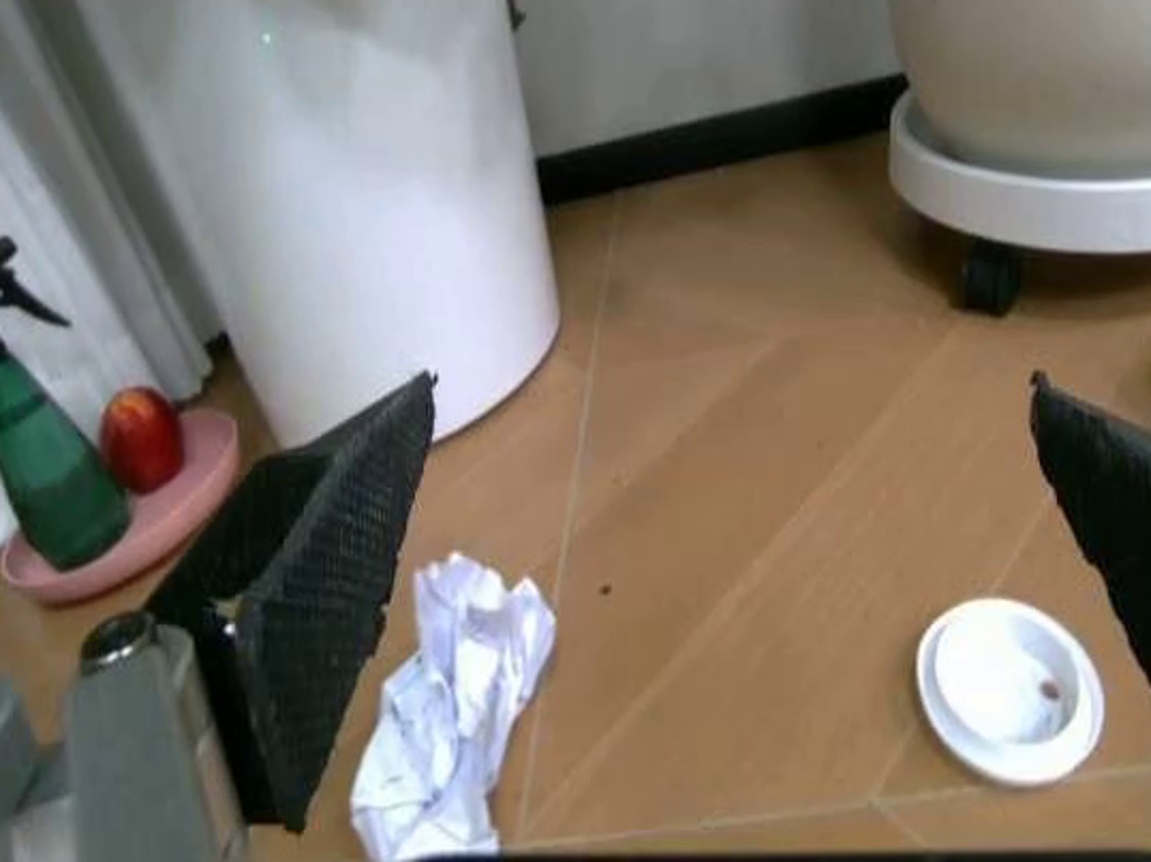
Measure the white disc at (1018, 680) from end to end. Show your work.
Actual size ≈ 9.1 cm
Endpoints: (949, 750), (1067, 632)
Apparent size = sqrt((1067 - 949)^2 + (750 - 632)^2) = 167 px
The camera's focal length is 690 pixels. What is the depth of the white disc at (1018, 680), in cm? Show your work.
Depth = focal length * actual size / apparent size = 690 * 9.1 / 167 = 37.6 cm
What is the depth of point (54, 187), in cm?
68.9
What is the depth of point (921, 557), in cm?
48.3
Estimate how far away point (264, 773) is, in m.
0.072
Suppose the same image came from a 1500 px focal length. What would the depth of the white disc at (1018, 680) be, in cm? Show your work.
Depth = focal length * actual size / apparent size = 1500 * 9.1 / 167 = 81.7 cm
